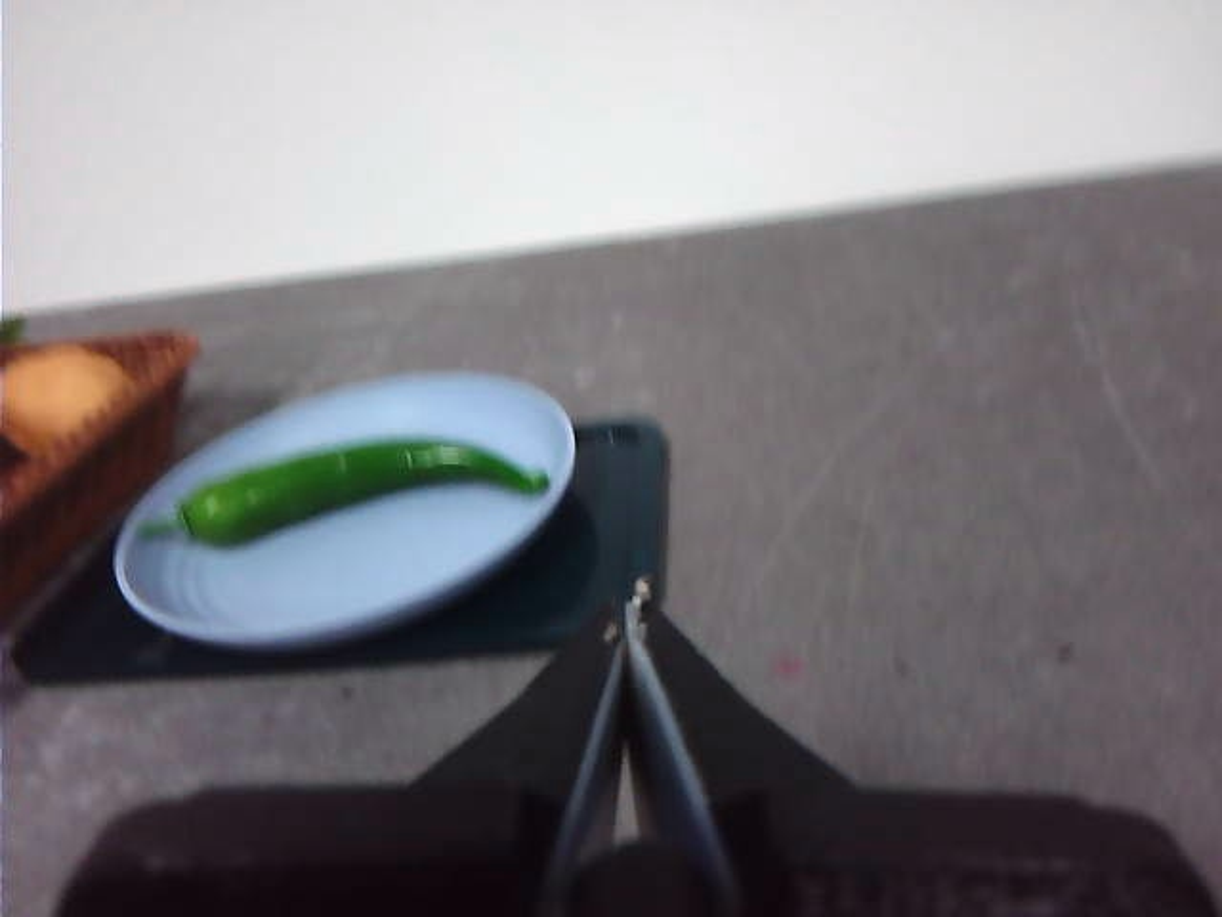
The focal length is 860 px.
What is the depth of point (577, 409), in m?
0.480
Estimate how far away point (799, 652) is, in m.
0.300
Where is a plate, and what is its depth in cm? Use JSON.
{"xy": [384, 562], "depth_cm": 37.4}
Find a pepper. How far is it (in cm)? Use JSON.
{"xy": [346, 484], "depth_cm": 40.0}
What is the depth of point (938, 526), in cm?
34.7
